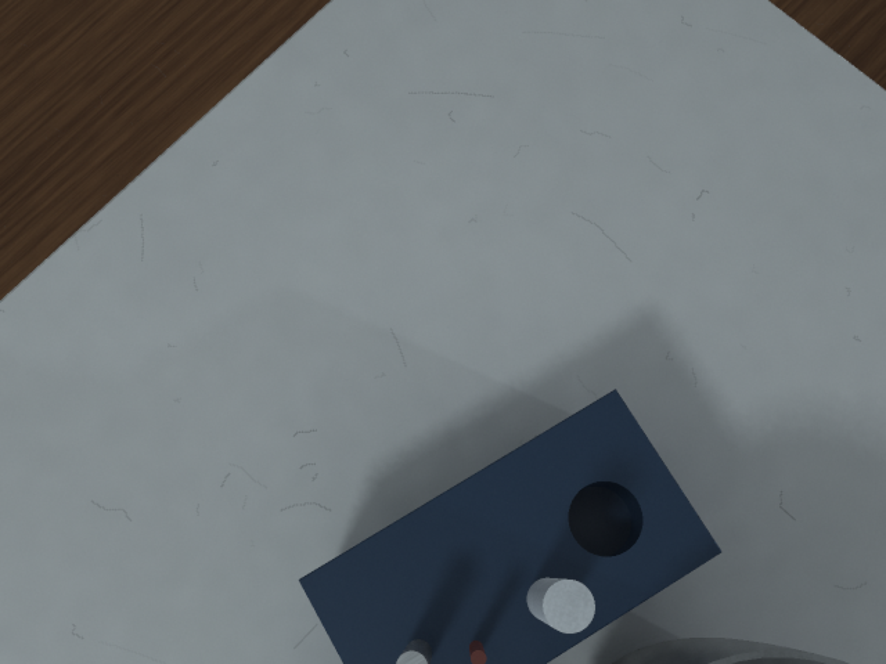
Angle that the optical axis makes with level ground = 76 degrees
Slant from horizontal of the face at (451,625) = 0 degrees
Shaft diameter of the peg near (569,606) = 13 millimeters
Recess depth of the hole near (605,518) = 20 millimeters
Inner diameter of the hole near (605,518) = 23 millimeters
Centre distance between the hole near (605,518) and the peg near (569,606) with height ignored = 30 millimeters
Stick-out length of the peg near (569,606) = 55 millimeters
